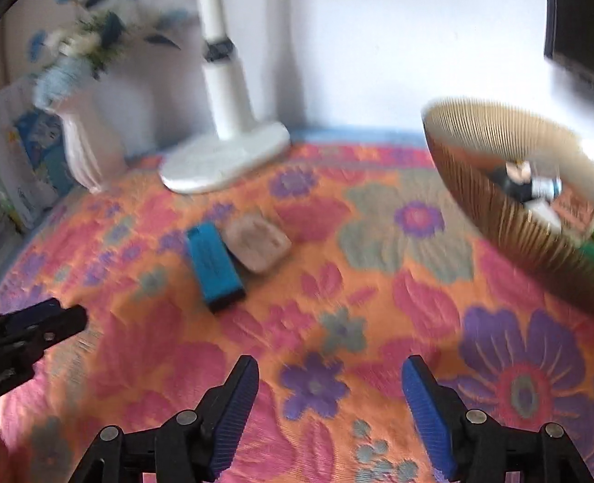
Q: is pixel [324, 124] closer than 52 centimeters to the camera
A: yes
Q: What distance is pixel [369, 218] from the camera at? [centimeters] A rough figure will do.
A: It's 20 centimeters away.
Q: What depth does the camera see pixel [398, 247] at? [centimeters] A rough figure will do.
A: Estimated at 18 centimeters.
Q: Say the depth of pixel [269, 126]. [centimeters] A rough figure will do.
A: 34 centimeters from the camera.
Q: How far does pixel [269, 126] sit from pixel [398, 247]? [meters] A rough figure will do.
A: Estimated: 0.24 meters.
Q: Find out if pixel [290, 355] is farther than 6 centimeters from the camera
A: yes
